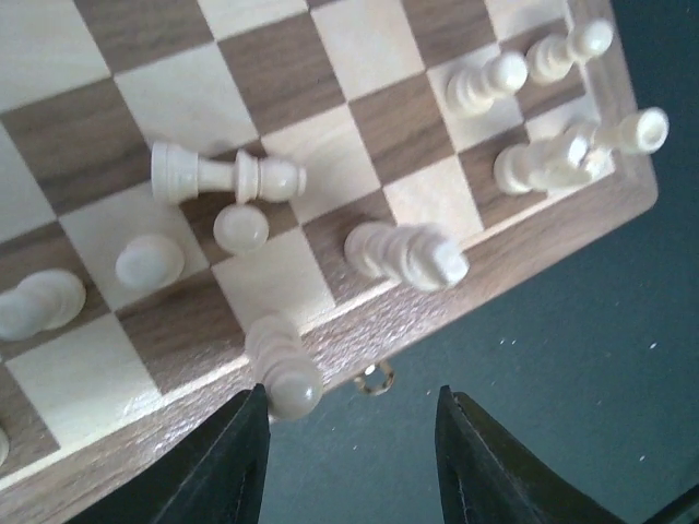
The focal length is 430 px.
Operator: Tell me how far into the scene the surface at column 343, row 121 sits, measured from the camera. A rough figure will do. Don't use digits.
Robot: Fourteen centimetres.
Operator: Tell me how far into the scene the surface at column 139, row 271 sits, measured from the camera. A rough figure will do. Don't use digits.
Robot: Ten centimetres.
Operator: Tell me how far into the scene the surface at column 568, row 124 sits, measured from the camera. A rough figure will do. Don't use digits.
Robot: Sixteen centimetres.
Operator: Tell me how far into the scene the surface at column 365, row 94 sits, measured from the camera. A rough figure will do. Don't use digits.
Robot: Fourteen centimetres.
Operator: Tell me how far into the scene the surface at column 632, row 476 sits, measured from the camera. A rough figure will do. Don't use digits.
Robot: Twenty-two centimetres.
